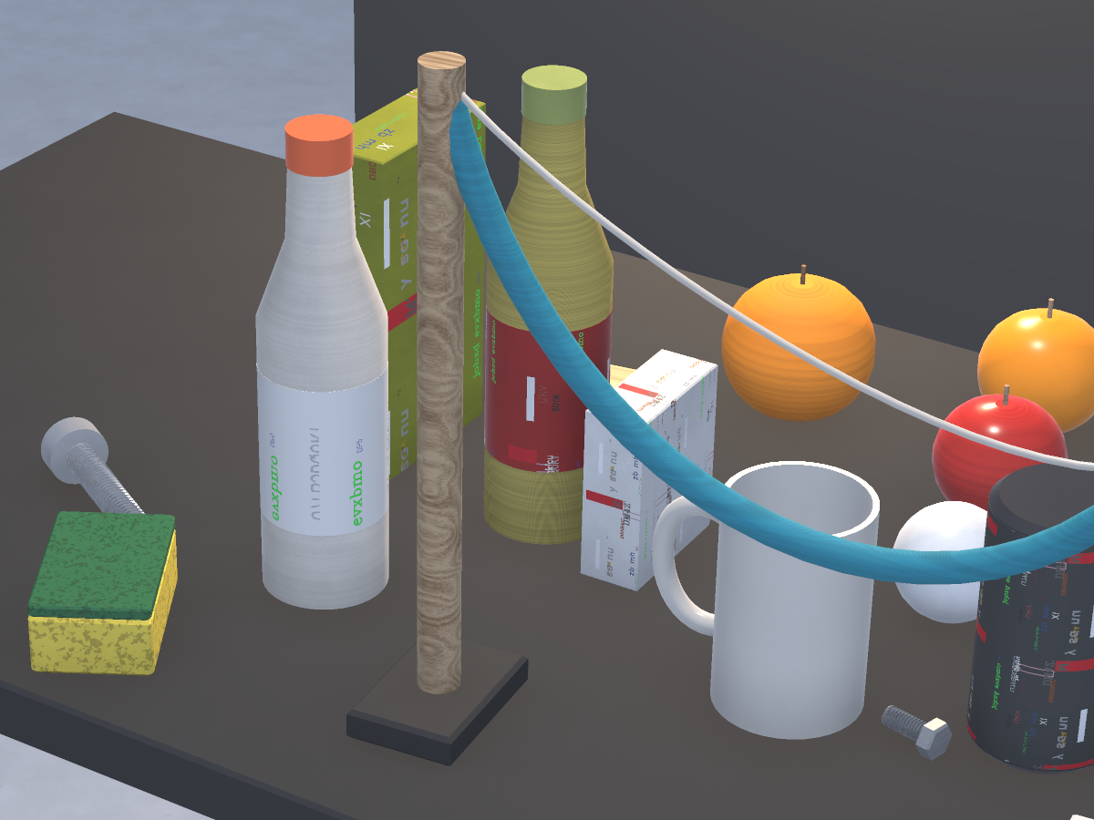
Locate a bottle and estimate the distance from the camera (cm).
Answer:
[323, 388], 141.4 cm

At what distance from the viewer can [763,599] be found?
4.440 feet

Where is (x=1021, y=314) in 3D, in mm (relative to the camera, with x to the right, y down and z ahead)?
(244, -49, 1621)

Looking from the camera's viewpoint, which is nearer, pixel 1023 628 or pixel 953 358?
pixel 1023 628

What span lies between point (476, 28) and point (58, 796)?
102.7 centimetres

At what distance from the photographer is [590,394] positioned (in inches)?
50.40

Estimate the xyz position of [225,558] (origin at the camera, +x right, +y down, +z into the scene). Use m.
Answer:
(-0.154, 0.071, 1.508)

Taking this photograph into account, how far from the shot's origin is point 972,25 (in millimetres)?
1959

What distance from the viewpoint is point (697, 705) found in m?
1.405

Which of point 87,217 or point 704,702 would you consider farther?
point 87,217

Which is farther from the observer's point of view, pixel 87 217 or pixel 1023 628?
pixel 87 217

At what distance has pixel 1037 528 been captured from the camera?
130.9cm

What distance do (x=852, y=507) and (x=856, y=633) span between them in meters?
0.057

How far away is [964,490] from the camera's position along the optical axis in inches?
60.08

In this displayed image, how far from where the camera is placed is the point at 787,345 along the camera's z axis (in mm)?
1235

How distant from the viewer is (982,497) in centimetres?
152.3

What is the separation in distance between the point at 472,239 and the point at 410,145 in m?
0.089

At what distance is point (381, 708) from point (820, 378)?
0.344 m

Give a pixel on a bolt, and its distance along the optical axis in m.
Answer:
[919, 731], 1.372 m
